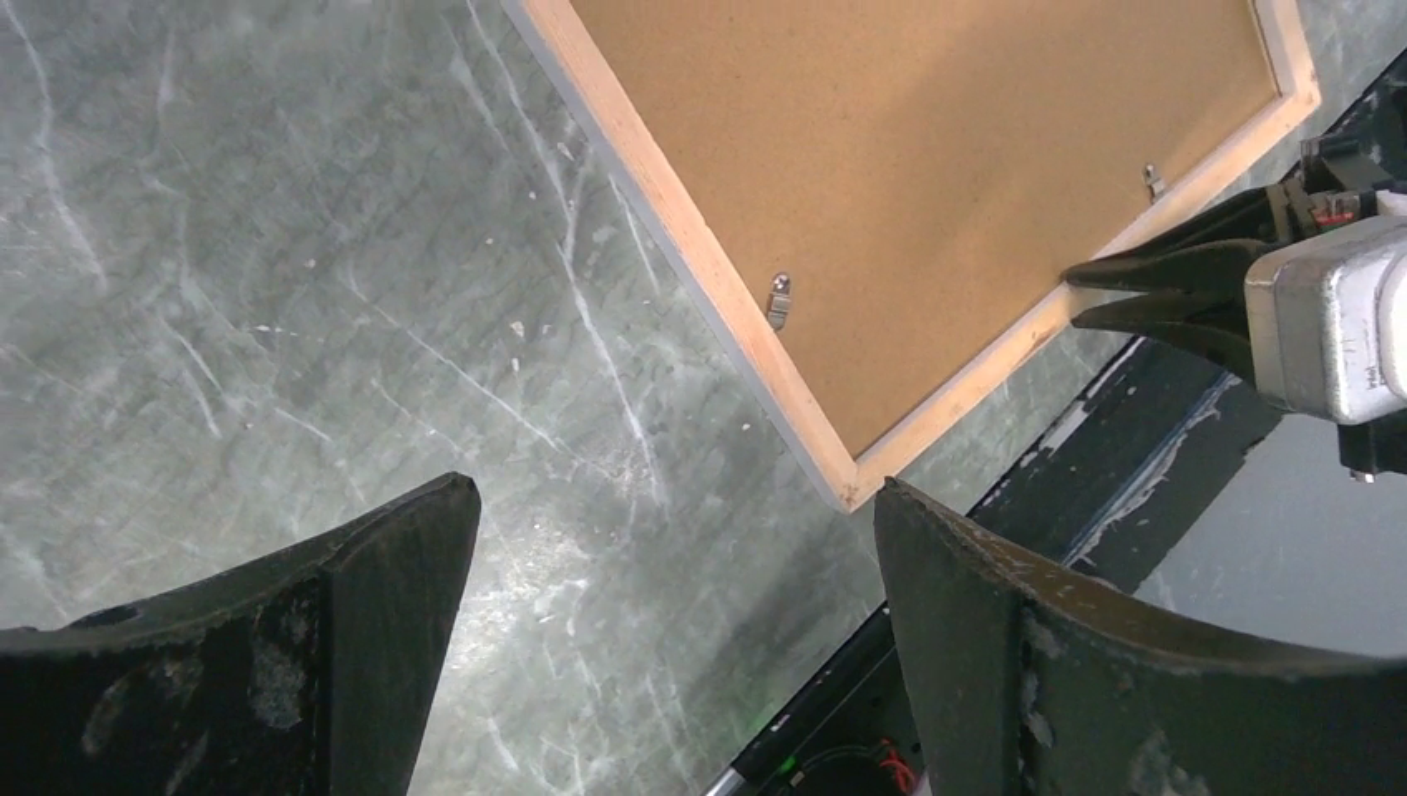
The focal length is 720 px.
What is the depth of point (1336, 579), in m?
0.468
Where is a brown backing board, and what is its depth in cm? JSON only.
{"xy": [911, 141], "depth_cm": 29.7}
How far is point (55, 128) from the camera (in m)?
0.212
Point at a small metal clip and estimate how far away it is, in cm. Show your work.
Location: (778, 302)
Edge pixels: (775, 329), (784, 272)
Size in the image = sqrt((784 - 775)^2 + (329 - 272)^2) = 58 px
True size: about 2.3 cm
Distance from the camera = focal length * true size / size in the image = 720 * 2.3 / 58 = 28.6 cm
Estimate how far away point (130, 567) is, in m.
0.236
